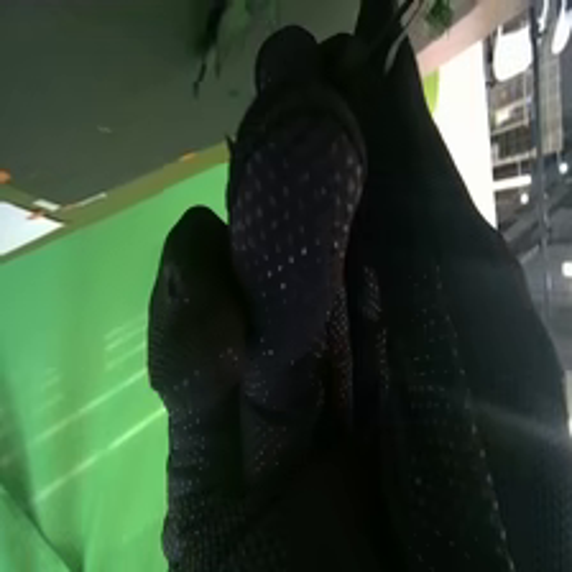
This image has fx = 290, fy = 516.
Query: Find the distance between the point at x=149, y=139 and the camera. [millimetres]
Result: I'd say 212 millimetres.
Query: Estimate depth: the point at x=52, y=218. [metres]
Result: The camera is 0.256 metres from the point at x=52, y=218.
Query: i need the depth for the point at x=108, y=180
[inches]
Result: The point at x=108, y=180 sits about 9.6 inches away.
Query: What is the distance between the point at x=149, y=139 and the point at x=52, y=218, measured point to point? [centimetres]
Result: It comes to 12.1 centimetres.
